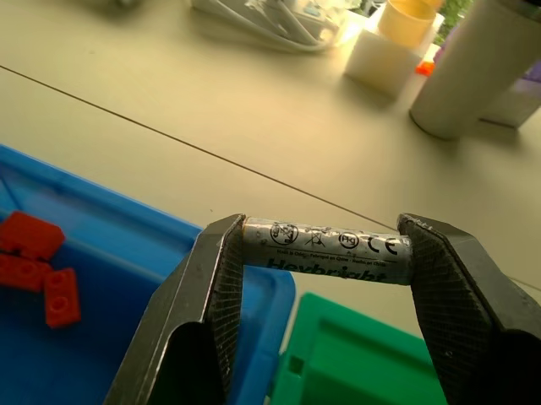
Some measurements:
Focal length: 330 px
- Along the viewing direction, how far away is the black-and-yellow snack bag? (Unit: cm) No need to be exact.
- not in the image
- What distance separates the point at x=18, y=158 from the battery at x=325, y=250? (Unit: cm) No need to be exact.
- 20 centimeters
